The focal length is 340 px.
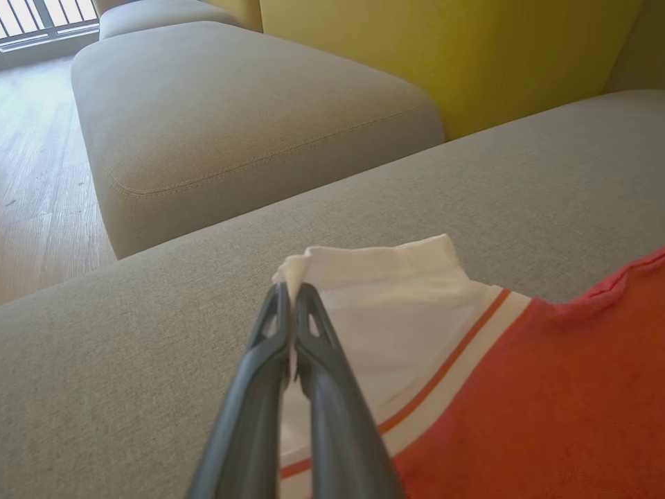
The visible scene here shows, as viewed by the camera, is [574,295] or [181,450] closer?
[181,450]

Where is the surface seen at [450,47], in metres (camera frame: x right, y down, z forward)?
(0.185, -0.319, 0.546)

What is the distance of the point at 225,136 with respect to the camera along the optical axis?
1.467ft

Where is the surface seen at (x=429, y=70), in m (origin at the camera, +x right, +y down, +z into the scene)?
(0.165, -0.309, 0.596)

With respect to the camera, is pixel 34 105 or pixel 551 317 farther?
pixel 34 105

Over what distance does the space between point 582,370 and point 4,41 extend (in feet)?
11.217

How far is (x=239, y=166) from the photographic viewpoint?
436 mm

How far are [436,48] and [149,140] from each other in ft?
1.566

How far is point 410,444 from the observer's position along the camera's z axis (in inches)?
6.08

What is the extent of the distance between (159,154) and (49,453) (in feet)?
1.202

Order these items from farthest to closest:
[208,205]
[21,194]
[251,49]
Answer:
1. [21,194]
2. [251,49]
3. [208,205]

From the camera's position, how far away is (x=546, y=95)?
22.29 inches

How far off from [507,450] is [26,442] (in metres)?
0.228

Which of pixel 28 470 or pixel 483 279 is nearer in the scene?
pixel 28 470

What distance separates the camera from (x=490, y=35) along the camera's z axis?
1.634 feet

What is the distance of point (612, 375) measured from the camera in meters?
0.178

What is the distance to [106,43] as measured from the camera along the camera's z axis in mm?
931

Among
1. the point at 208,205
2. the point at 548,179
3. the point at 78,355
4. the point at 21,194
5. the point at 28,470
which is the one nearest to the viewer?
the point at 28,470

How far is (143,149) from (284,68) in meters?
0.340

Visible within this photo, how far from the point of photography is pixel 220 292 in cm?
22.2

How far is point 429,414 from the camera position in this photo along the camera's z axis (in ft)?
0.533

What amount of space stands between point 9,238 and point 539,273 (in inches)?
44.13

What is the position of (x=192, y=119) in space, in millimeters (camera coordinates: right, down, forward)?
(-206, -192, 476)
